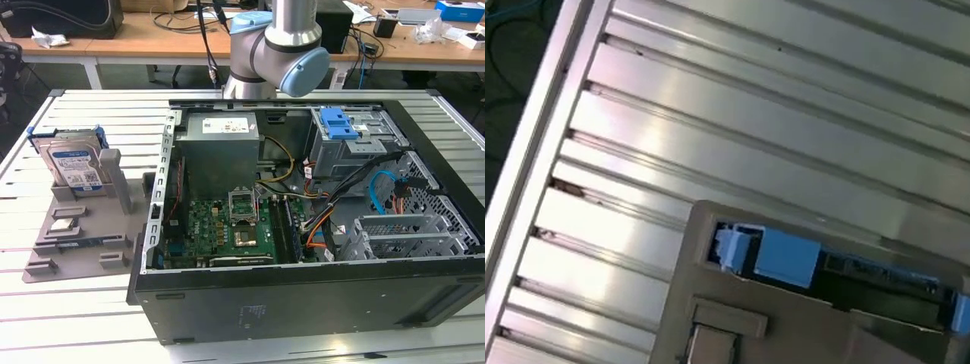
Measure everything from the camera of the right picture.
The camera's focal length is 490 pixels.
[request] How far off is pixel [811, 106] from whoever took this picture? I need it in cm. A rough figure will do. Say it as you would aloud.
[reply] forty centimetres
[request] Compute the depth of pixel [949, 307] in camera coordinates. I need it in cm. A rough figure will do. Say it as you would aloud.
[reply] twenty-three centimetres
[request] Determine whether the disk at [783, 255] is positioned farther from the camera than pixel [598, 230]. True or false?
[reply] false
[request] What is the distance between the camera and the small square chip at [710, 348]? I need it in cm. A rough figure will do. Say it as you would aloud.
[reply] thirty-five centimetres
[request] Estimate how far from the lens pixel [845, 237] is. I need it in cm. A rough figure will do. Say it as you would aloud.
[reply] thirty-nine centimetres
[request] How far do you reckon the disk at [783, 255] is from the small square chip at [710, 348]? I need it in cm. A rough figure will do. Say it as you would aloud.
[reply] sixteen centimetres
